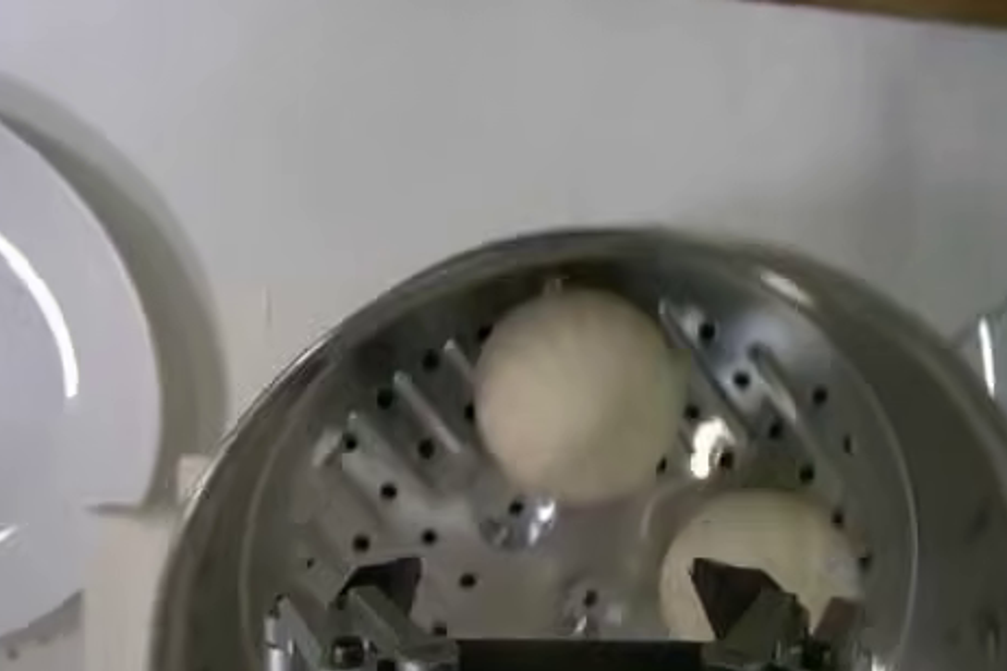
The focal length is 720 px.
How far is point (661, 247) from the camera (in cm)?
20.4
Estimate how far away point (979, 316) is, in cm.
44.4
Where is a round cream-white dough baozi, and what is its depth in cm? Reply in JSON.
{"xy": [583, 388], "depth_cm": 23.6}
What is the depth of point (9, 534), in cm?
42.0
